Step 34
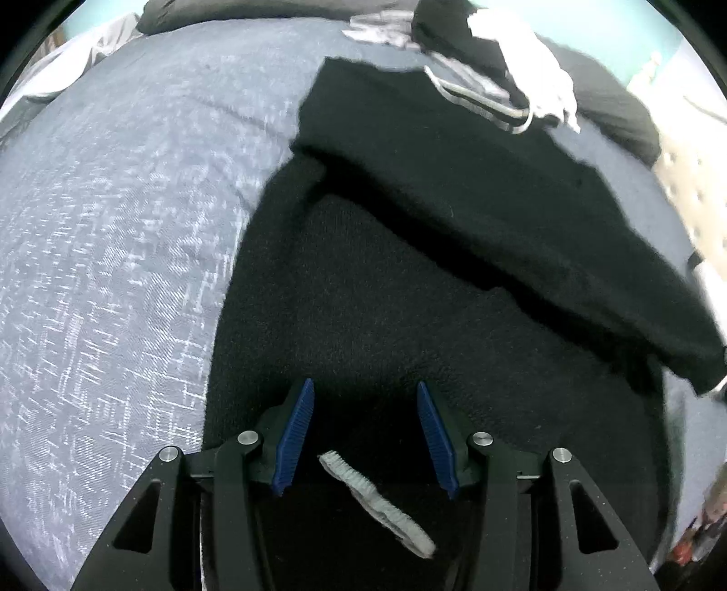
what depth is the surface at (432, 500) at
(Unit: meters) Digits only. 0.106
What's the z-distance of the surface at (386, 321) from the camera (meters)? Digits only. 0.138
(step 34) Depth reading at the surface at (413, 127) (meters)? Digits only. 0.201
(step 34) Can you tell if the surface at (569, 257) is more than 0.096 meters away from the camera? yep
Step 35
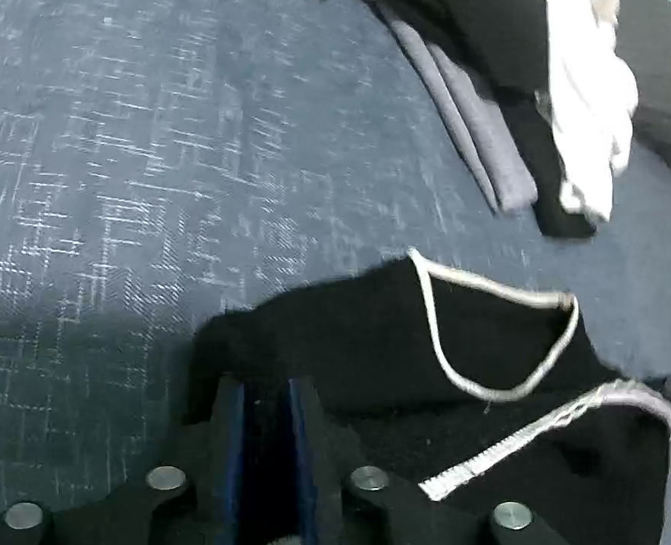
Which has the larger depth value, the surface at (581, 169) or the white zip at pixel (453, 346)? surface at (581, 169)
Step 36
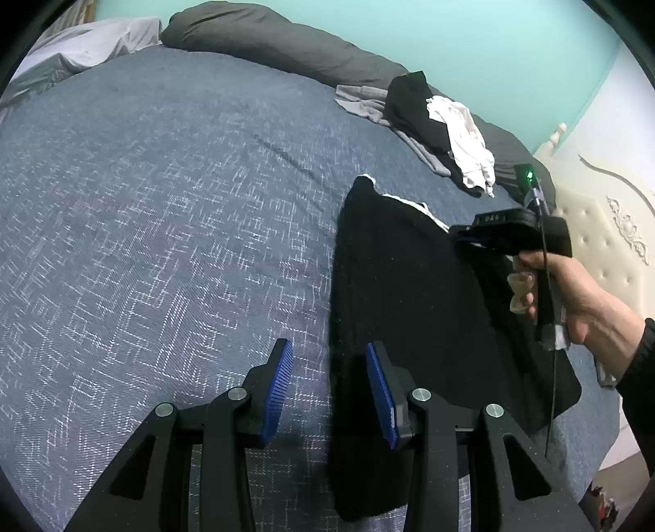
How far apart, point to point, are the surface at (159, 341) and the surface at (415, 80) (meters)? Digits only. 0.934
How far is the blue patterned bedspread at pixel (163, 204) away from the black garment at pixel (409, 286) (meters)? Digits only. 0.226
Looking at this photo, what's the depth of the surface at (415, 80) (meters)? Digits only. 0.611
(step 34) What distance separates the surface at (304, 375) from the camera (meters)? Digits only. 0.120
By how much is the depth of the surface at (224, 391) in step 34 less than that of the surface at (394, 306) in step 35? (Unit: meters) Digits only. 0.100
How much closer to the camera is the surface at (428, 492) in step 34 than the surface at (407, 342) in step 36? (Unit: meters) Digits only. 0.084
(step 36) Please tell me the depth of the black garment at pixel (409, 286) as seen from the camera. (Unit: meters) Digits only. 0.223
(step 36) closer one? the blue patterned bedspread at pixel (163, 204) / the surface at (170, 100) blue patterned bedspread at pixel (163, 204)
